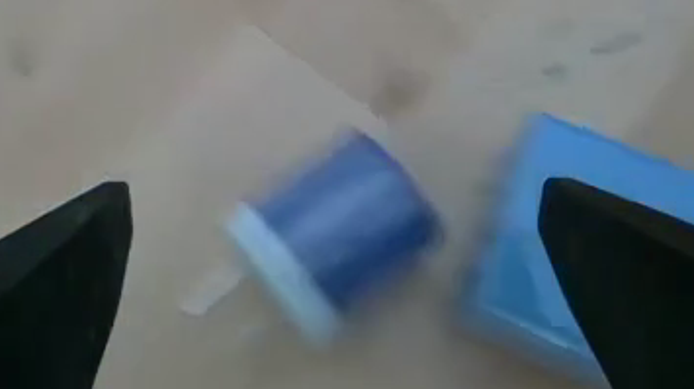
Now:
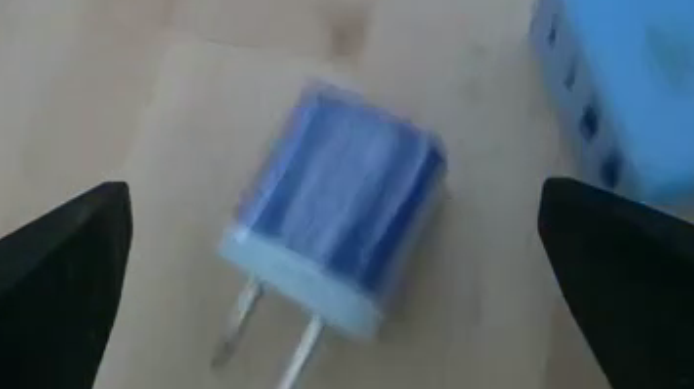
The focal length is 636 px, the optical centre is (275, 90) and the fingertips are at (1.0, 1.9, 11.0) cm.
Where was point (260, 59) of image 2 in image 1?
[316, 83]
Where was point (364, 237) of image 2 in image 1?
[345, 271]
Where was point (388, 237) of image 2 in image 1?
[363, 280]
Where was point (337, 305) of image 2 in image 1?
[308, 308]
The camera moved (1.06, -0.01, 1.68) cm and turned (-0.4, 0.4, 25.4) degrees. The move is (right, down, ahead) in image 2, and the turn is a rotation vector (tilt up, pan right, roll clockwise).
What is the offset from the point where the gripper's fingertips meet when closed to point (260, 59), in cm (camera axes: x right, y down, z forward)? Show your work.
In image 1: (316, 83)
Lens distortion: small
Without the rotation = (316, 83) rotated by (0.4, -0.4, -25.4) degrees = (304, 63)
Parallax in x = 304 - 260 = 44 px
Pixels from centre = 304 - 275 = 29 px
Depth = (focal length * move right - pixels from centre * move ahead) / parallax = (636 * 1.06 - 29 * 1.68) / 44 = (674.16 - 48.72) / 44 = 625.44 / 44 = 14.2 cm
Right of the camera = (x - centre x) * depth / focal length = (260 - 275) * 14.2 / 636 = -0.3 cm
Down from the camera = (y - centre y) * depth / focal length = (59 - 90) * 14.2 / 636 = -0.7 cm
From the fingertips = (right, down, depth) - fingertips = (-0.3, -0.7, 14.2) - (1.0, 1.9, 11.0) = (-1.3, -2.6, 3.2) cm
Between the fingers? no
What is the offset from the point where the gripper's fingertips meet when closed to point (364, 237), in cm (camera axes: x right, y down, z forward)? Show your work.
In image 1: (345, 271)
Lens distortion: small
Without the rotation = (345, 271) rotated by (0.4, -0.4, -25.4) degrees = (410, 220)
Parallax in x = 410 - 364 = 46 px
Pixels from centre = 410 - 275 = 135 px
Depth = (focal length * move right - pixels from centre * move ahead) / parallax = (636 * 1.06 - 135 * 1.68) / 46 = (674.16 - 226.8) / 46 = 447.36 / 46 = 9.7 cm
Right of the camera = (x - centre x) * depth / focal length = (364 - 275) * 9.7 / 636 = 1.4 cm
Down from the camera = (y - centre y) * depth / focal length = (237 - 90) * 9.7 / 636 = 2.2 cm
From the fingertips = (right, down, depth) - fingertips = (1.4, 2.2, 9.7) - (1.0, 1.9, 11.0) = (0.4, 0.3, -1.3) cm
Between the fingers? yes
